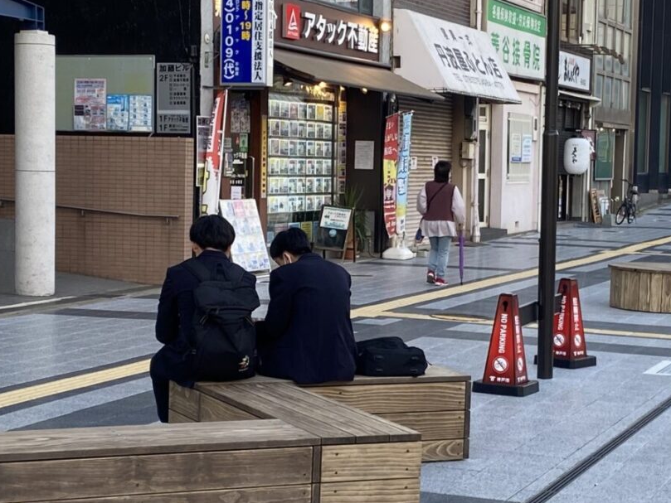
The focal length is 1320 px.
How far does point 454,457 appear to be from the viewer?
7511mm

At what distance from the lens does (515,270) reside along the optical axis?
20085 millimetres

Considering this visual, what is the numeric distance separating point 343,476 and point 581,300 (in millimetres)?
10749

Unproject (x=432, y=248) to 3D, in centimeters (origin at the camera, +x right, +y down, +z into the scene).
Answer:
(129, -4, 1748)

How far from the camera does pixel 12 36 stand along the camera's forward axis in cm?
1785

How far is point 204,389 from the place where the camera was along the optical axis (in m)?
6.82

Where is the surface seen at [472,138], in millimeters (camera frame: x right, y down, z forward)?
(2654, -2188, 25570)

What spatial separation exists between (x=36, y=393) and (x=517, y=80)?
2084 cm

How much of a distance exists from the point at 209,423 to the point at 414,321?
7.77 m

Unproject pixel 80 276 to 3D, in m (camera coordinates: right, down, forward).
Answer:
(-3.36, 0.33, 17.40)

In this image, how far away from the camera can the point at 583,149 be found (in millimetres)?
33176

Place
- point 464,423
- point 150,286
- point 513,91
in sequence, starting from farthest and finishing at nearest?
point 513,91 → point 150,286 → point 464,423

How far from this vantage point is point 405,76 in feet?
73.7

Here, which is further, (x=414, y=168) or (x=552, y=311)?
(x=414, y=168)

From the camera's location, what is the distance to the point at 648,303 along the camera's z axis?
584 inches

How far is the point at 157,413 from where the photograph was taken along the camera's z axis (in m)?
8.48

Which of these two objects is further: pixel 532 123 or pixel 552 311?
pixel 532 123

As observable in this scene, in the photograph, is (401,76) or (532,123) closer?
(401,76)

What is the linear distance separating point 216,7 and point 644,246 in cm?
1257

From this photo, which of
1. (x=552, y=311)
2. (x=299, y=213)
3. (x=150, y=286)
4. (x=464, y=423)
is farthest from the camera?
(x=299, y=213)

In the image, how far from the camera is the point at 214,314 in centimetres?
656

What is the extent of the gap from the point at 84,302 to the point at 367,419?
9.35 m

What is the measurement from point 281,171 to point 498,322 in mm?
10365
